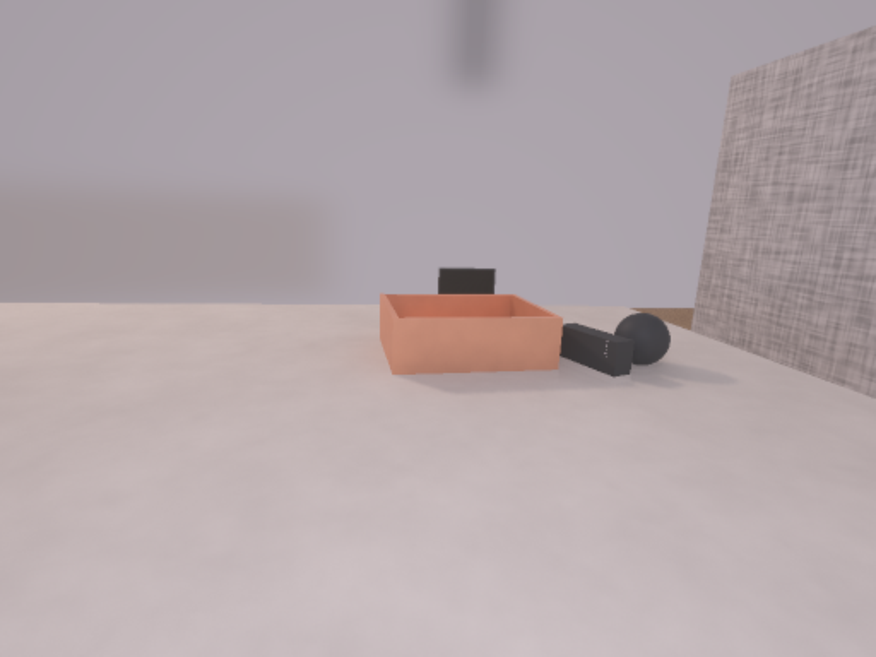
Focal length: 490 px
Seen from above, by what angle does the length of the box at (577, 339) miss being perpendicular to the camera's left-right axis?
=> around 29°
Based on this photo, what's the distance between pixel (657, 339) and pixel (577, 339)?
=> around 3.1 inches
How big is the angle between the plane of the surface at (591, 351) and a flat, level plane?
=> around 90°
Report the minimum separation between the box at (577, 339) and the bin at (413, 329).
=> around 0.8 inches
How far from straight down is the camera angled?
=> around 77°
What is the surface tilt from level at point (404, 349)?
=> around 90°
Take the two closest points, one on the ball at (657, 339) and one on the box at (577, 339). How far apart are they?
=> around 0.4 inches
